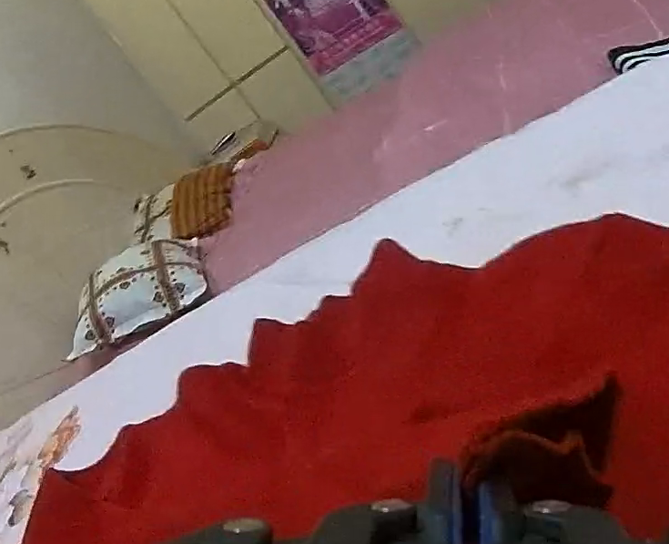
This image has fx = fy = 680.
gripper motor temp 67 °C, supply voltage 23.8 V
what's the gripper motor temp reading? 67 °C
Is the spot at [133, 256] nearer to the camera than the spot at [325, 457], or the other way round? The spot at [325, 457]
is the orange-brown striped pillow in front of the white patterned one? no, it's behind it
Can you tell how far the red garment at pixel [486, 336] is from the camera (meters)? Around 0.25 m
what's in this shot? A tilted view of a room with a large red cloth on a white sheet near the gripper, and pillows, a pink surface and pale cabinets behind.
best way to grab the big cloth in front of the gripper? pinch a raised fold or edge
